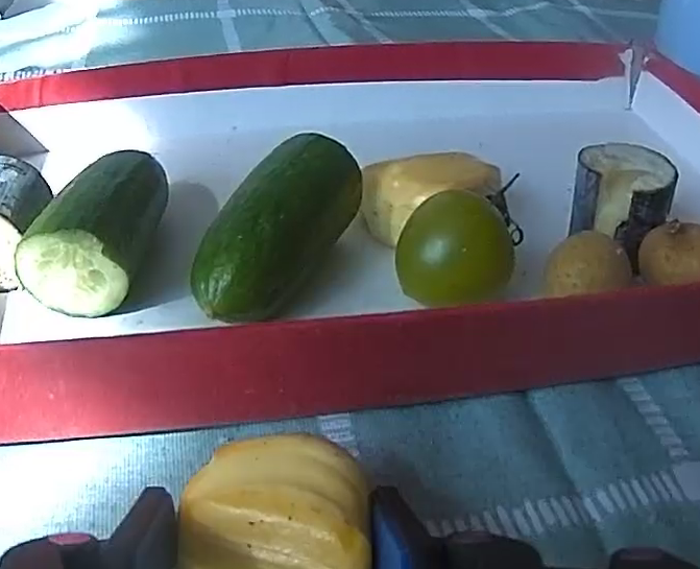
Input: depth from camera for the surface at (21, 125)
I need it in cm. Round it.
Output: The depth is 31 centimetres.
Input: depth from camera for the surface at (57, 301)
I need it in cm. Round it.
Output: The depth is 22 centimetres.
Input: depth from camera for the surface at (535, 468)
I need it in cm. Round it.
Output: The depth is 19 centimetres.
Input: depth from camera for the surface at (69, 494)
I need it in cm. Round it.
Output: The depth is 17 centimetres.
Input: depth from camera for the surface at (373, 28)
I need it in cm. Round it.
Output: The depth is 48 centimetres.
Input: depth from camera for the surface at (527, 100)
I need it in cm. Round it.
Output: The depth is 36 centimetres.
